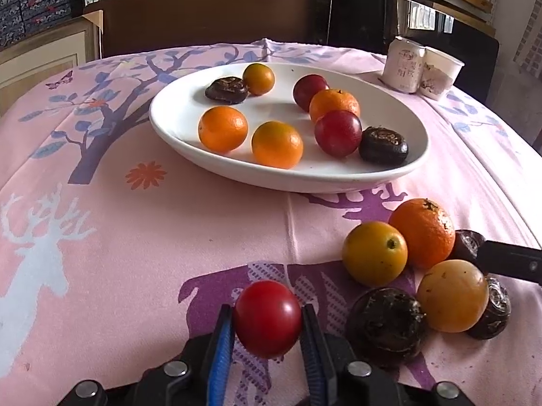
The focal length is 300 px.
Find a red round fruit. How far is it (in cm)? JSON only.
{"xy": [267, 325], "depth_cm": 10.6}
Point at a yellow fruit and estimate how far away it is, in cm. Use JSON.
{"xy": [452, 296], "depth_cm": 12.5}
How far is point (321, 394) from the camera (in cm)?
7.3
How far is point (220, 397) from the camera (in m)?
0.08
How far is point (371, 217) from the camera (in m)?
0.20
